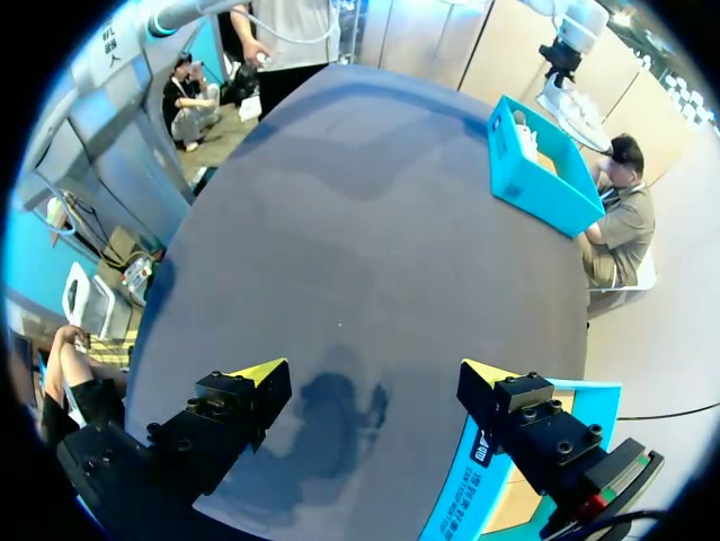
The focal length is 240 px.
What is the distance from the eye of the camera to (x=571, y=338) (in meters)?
0.362

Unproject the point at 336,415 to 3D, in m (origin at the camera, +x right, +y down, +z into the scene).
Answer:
(-0.038, 0.214, 0.305)

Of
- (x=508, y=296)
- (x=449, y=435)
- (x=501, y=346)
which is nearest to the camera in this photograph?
(x=449, y=435)

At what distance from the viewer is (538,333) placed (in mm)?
365

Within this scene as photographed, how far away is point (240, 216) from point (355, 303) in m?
0.281

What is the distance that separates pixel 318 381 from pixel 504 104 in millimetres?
819

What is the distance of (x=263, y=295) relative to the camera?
365 mm

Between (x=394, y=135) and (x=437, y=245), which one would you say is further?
(x=394, y=135)

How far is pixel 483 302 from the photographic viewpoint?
38.3 cm

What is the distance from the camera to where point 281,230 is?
1.346 ft

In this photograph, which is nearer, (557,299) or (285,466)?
(285,466)

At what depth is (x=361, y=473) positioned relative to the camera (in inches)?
10.57

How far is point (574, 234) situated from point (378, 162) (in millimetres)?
563

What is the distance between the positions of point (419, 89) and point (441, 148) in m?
0.374

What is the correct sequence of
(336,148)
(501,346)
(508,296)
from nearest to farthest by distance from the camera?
(501,346)
(508,296)
(336,148)

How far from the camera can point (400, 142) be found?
52.0 centimetres

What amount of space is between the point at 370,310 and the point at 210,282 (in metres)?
0.289

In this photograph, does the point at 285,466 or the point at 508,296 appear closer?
the point at 285,466

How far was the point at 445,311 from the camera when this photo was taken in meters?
0.374

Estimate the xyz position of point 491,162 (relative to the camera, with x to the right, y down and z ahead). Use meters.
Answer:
(0.344, -0.290, 0.514)

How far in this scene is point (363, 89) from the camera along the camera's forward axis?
2.057 ft

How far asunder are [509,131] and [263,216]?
1.954ft

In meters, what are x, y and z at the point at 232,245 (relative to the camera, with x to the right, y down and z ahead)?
(-0.236, -0.048, 0.394)
